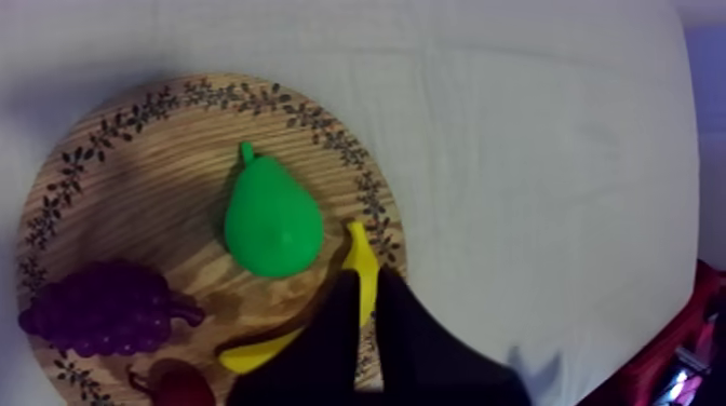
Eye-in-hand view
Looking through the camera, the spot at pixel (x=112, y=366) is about 27.1 centimetres away.
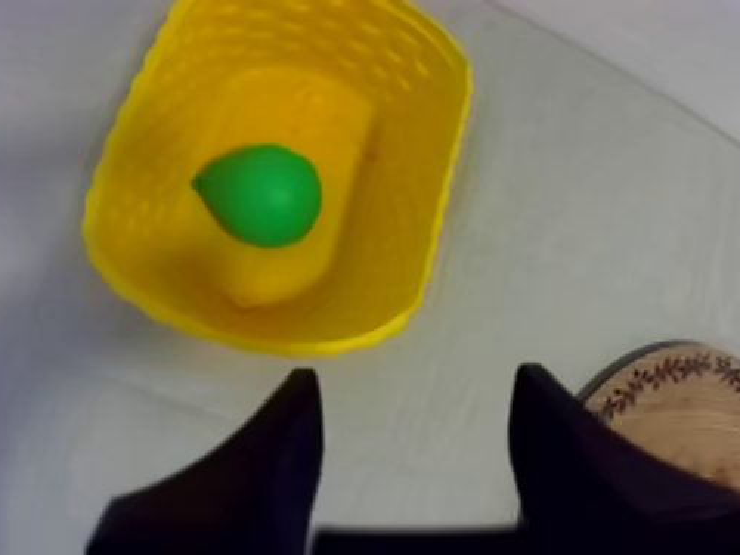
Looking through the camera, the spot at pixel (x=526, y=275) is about 44.5 centimetres away.
